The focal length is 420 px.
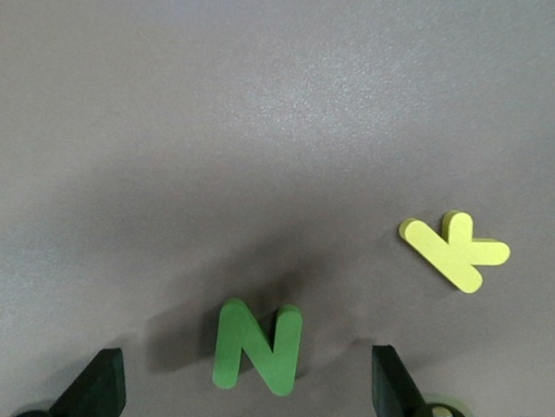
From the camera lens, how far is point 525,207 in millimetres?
150

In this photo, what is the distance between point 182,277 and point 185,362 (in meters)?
0.03

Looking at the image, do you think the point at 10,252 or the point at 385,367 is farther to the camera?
the point at 10,252

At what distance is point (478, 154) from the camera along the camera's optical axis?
0.15m

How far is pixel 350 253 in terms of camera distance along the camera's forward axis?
152 mm

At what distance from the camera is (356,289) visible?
154mm

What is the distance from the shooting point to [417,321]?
0.15m

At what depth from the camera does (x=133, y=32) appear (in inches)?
5.70

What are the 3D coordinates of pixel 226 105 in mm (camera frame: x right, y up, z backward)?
(-18, 36, -147)

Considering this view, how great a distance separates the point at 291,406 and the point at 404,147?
104mm

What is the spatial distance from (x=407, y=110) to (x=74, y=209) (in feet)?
0.41

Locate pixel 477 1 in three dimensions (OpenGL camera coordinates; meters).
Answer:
(0.069, 0.071, -0.143)

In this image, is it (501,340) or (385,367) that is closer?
(385,367)

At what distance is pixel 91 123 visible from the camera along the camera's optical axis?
14.8 centimetres

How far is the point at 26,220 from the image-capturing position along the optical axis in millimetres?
152

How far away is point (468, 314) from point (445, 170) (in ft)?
0.17

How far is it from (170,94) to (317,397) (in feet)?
0.41

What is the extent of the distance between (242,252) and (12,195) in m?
0.09

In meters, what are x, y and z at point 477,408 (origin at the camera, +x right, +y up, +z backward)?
(0.075, -0.075, -0.158)

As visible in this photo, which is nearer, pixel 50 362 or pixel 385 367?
pixel 385 367

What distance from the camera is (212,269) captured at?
0.15 meters
